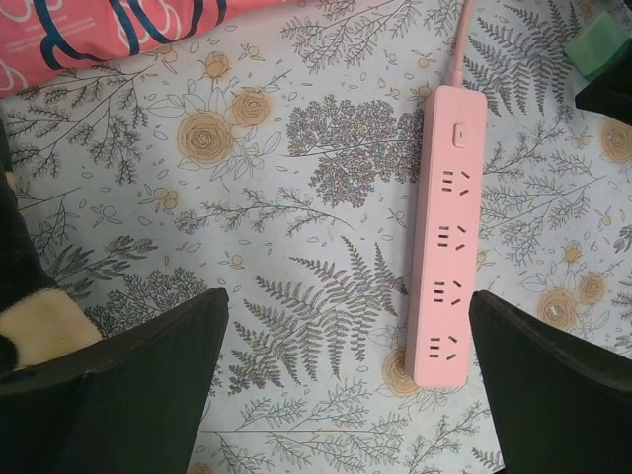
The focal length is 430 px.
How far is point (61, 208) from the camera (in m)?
0.29
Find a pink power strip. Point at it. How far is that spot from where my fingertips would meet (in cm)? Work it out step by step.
Where the fingertips would meet: pixel (349, 295), depth ≈ 14.9 cm
Pink power strip: pixel (456, 106), depth ≈ 32.5 cm
Forward = object depth - fingertip depth = 32.5 - 14.9 = 17.6 cm
Right of the fingertips ≈ 8.0 cm
Down from the fingertips ≈ -12.3 cm
Distance = sqrt(forward^2 + right^2 + down^2) = sqrt(17.6^2 + 8.0^2 + (-12.3)^2) = 22.9 cm
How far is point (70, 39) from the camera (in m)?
0.25
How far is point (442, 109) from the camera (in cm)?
32.2
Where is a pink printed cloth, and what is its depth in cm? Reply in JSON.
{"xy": [20, 39], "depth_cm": 24.6}
